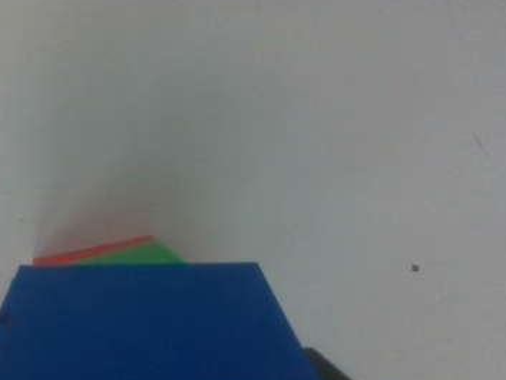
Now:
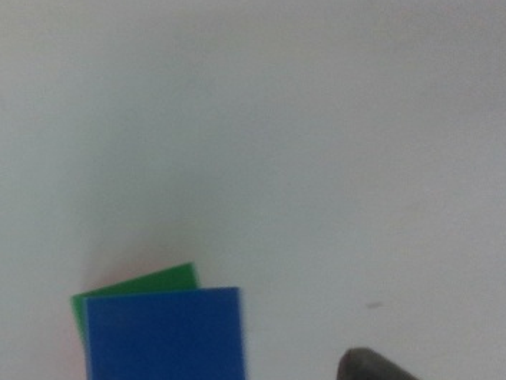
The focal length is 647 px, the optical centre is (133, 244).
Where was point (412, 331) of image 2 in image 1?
[458, 303]
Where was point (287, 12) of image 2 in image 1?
out of view
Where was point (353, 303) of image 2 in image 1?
[388, 267]
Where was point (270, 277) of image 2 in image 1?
[285, 233]
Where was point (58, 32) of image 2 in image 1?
out of view
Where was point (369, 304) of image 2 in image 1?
[408, 269]
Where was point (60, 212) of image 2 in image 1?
[5, 141]
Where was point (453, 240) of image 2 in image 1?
out of view
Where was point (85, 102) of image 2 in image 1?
out of view
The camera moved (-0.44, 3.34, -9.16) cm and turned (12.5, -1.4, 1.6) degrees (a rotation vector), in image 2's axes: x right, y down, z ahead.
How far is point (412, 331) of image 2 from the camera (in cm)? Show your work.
In image 1: (458, 303)
Lens distortion: small
Without the rotation = (458, 303) rotated by (-12.5, 1.4, -1.6) degrees = (497, 442)
Shift in y = 442 − 331 = 111 px
Pixels from centre = 442 − 244 = 198 px
Depth = (focal length × move down − pixels from centre × move ahead) / shift = (647 × 3.34 − 198 × (-9.16)) / 111 = (2160.98 − (-1813.68)) / 111 = 3974.66 / 111 = 35.8 cm
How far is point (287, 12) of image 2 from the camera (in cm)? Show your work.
In image 1: out of view, so can't triangulate
Depth ≈ 36.5 cm
